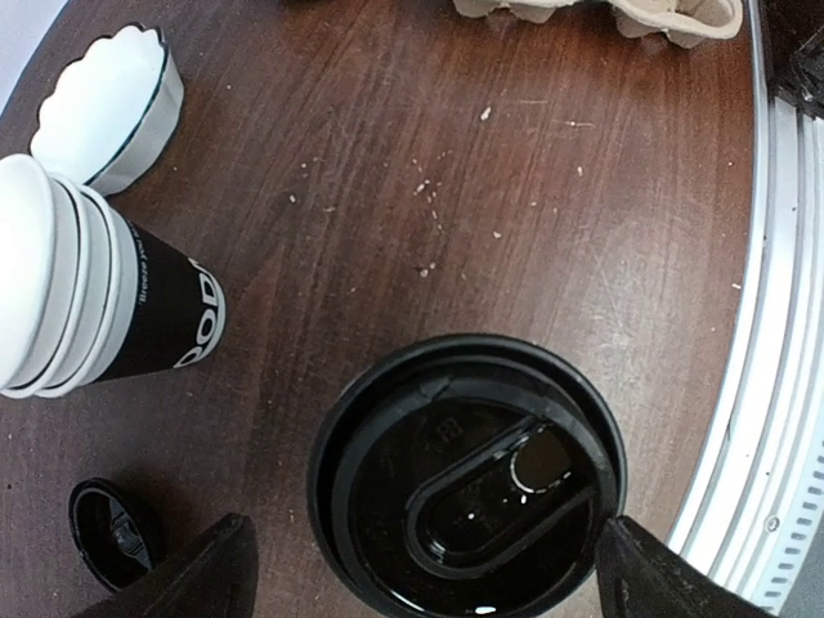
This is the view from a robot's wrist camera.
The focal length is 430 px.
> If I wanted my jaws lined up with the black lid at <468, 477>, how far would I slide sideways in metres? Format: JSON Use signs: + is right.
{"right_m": 0.009}
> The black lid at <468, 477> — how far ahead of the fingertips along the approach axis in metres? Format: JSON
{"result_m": 0.012}
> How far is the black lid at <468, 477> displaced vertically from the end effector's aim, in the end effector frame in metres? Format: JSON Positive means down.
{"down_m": -0.012}
